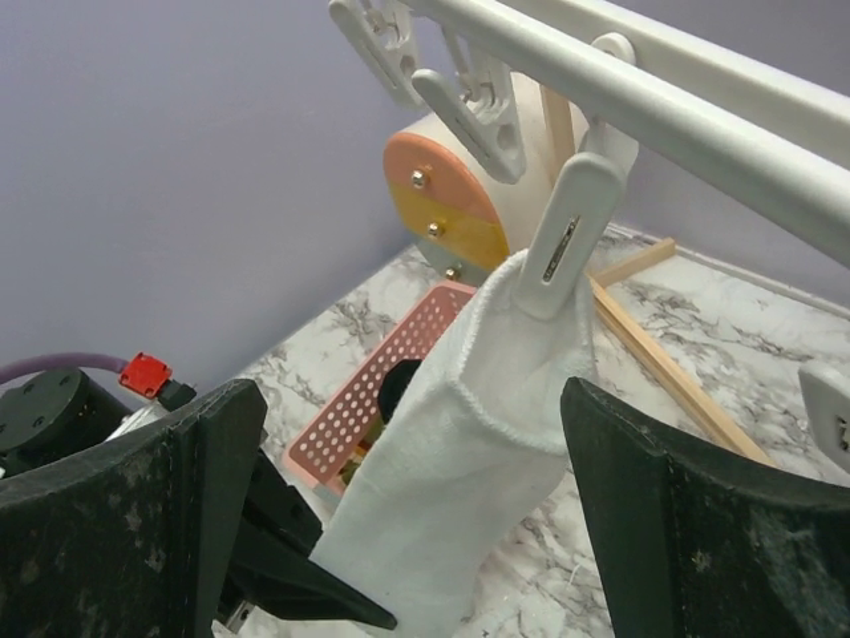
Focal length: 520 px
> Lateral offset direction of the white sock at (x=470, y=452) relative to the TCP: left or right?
right
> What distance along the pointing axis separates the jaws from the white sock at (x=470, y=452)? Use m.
0.010 metres
